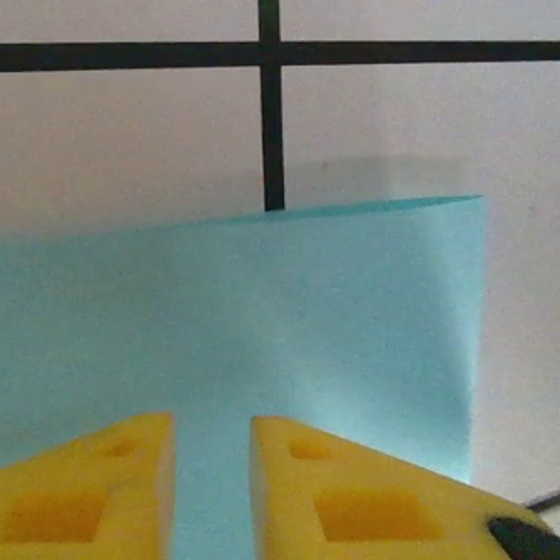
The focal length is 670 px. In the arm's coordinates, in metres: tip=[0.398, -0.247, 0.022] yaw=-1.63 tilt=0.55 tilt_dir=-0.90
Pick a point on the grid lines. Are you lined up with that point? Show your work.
Grid lines: pixel (2, 59)
Spot straight below the gripper: (167, 403)
Offset right in the image ≈ -0.024 m
Offset up in the image ≈ 0.054 m
Image right, in the arm's axes = (cos(yaw), sin(yaw)) = (cos(-1.63), sin(-1.63)) = (-0.059, -0.998)
Image up, in the arm's axes = (-sin(yaw), cos(yaw)) = (0.998, -0.059)
Move = offset right * image right + offset up * image up = -0.024 * (-0.059, -0.998) + 0.054 * (0.998, -0.059) = (0.055, 0.021) m
Target = tip + move = (0.398, -0.247) + (0.055, 0.021) = (0.453, -0.226) m
Length of the move = sqrt(0.055^2 + 0.021^2) = 0.059 m
Lined up (within 0.02 m)? 0.059 >= 0.02, so no
